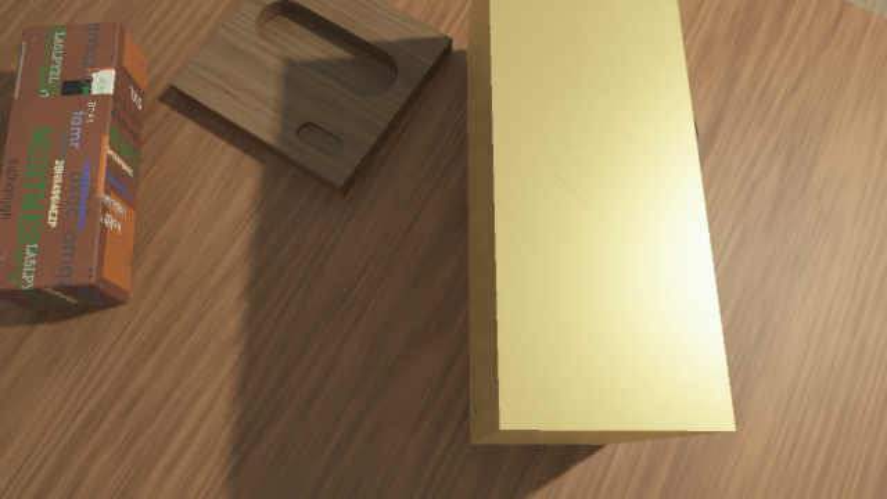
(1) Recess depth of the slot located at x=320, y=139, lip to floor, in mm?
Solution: 3 millimetres
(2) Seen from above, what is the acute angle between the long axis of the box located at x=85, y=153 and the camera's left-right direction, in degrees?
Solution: 86 degrees
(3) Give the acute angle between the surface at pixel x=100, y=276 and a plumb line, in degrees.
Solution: 2 degrees
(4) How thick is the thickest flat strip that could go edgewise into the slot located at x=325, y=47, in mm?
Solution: 29 millimetres
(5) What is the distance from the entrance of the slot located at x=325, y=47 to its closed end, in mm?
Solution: 11 millimetres
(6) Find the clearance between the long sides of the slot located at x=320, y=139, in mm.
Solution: 11 millimetres
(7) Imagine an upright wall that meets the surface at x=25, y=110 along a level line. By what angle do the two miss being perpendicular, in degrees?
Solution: 0 degrees
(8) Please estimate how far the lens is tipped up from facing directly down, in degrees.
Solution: 19 degrees
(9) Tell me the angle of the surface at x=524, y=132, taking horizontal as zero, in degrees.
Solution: 0 degrees
